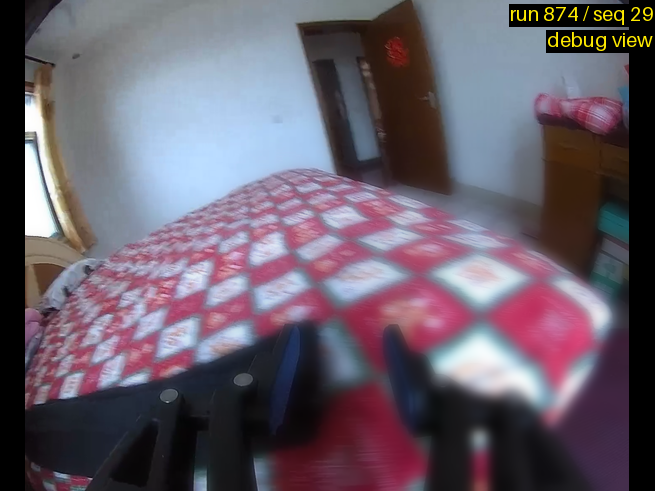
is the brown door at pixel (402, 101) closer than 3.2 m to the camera Yes.
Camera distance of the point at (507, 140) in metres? 1.46 m.
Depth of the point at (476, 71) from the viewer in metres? 1.39 m.
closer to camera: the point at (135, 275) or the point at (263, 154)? The point at (135, 275).
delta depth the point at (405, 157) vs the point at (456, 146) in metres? 0.67 m.
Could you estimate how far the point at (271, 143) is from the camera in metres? 2.31 m.
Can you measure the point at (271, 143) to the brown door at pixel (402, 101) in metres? 1.38 m.
